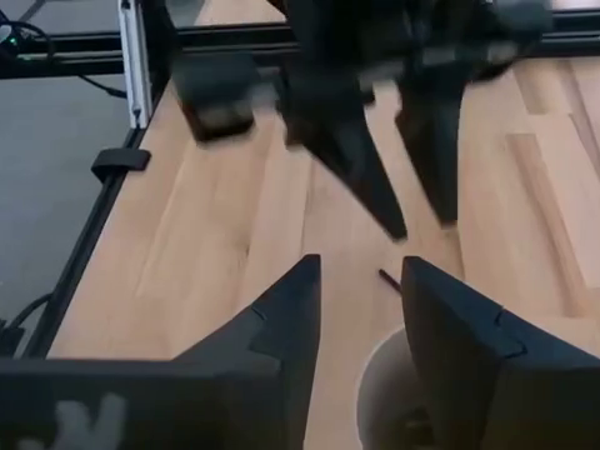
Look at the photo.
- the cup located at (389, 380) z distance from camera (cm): 19.2
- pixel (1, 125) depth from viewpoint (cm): 190.2
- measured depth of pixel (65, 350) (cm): 33.1
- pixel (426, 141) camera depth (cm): 19.3
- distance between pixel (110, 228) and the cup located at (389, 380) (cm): 31.2
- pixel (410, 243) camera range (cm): 34.4
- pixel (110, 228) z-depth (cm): 39.8
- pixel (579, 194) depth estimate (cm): 34.9
